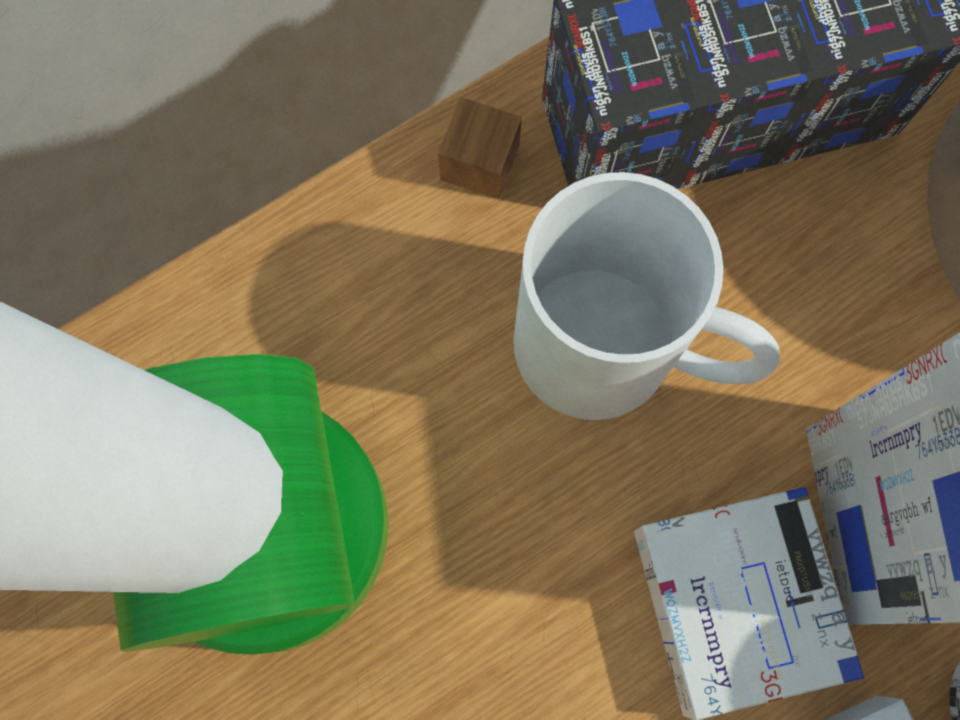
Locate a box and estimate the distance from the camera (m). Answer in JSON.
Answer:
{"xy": [747, 604], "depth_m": 0.466}

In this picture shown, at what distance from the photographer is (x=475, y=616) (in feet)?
1.62

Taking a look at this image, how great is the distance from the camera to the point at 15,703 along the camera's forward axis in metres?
0.48

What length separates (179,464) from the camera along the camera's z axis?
11.56 inches

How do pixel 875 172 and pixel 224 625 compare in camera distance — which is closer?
pixel 224 625

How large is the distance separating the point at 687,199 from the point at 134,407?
0.769ft

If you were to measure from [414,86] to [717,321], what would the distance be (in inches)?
35.06

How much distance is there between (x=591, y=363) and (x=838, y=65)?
170mm

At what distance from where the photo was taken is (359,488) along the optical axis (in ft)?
1.55

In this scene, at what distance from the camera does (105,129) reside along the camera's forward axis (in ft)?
3.20

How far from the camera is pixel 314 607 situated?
1.235 feet

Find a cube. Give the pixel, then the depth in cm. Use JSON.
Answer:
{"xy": [479, 147], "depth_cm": 51.5}

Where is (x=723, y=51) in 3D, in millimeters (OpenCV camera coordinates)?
(102, -129, 459)

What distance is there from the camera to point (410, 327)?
0.53 metres

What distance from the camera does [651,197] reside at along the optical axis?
43.3 cm

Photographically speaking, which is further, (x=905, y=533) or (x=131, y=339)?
(x=131, y=339)

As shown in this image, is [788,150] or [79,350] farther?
[788,150]

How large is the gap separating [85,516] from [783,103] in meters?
0.35

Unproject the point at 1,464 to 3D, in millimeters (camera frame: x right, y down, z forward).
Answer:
(-92, 20, 212)
